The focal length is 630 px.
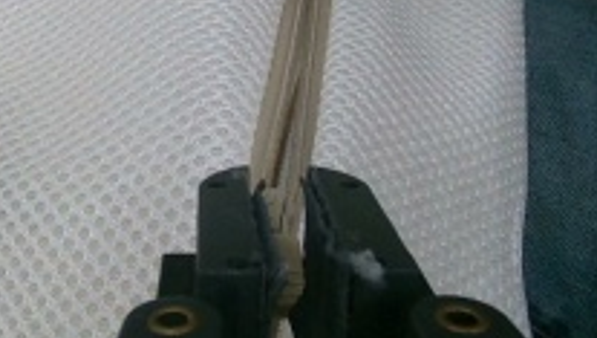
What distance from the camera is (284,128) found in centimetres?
17.1

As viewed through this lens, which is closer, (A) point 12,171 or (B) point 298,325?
(B) point 298,325

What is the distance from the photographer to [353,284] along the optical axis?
0.08m

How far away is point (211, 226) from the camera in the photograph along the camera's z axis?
9.1 centimetres

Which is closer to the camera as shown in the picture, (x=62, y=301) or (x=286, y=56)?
(x=62, y=301)

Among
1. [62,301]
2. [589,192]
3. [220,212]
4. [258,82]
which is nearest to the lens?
[220,212]

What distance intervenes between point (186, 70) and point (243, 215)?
0.10m

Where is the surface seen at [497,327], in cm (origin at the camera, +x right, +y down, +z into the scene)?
(2.2, 1.7, 7.1)

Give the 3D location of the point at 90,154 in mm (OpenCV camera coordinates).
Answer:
(-56, -4, 164)

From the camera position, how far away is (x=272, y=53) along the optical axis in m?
0.19

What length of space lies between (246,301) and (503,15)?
153mm

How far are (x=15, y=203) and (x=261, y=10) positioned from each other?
94 millimetres

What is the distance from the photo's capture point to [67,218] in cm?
15.4

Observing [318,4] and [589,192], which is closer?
[318,4]

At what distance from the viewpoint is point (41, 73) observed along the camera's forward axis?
6.79 inches

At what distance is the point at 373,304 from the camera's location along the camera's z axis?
0.08m

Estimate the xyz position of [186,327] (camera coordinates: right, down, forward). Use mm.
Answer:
(-13, 18, 70)

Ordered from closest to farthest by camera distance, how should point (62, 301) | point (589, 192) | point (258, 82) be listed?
1. point (62, 301)
2. point (258, 82)
3. point (589, 192)

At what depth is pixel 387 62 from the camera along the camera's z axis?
0.19 metres

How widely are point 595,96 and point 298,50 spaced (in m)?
0.15

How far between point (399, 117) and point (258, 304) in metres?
0.11

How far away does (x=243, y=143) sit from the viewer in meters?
0.17

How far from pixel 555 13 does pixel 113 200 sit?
22.2 centimetres
